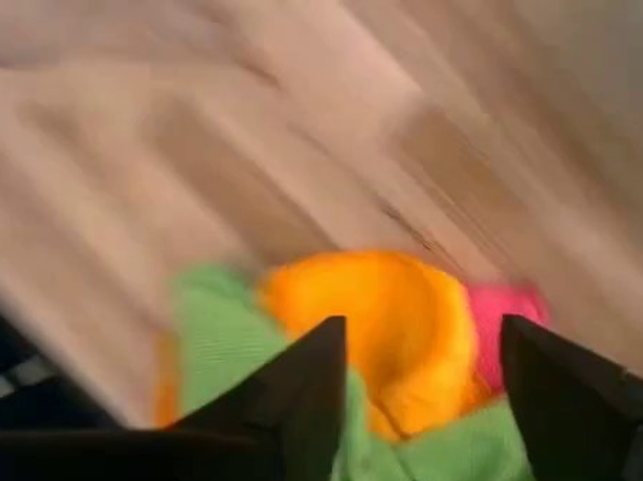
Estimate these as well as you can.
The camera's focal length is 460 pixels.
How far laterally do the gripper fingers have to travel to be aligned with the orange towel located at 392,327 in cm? Left 0.7 cm.
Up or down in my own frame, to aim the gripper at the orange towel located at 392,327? Down.
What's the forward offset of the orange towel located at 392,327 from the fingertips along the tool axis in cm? 10.7 cm.
